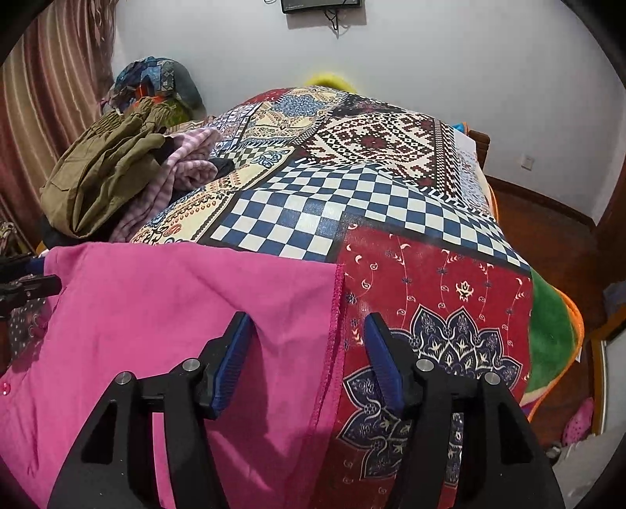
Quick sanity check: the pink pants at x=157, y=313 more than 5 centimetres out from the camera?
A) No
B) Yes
B
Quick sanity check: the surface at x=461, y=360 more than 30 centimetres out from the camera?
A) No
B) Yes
A
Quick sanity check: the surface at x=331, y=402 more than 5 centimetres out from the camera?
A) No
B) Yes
B
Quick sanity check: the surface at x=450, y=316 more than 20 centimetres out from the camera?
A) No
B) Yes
A
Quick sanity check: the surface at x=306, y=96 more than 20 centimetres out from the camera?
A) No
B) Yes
B
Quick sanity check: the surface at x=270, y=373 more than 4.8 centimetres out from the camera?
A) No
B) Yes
B
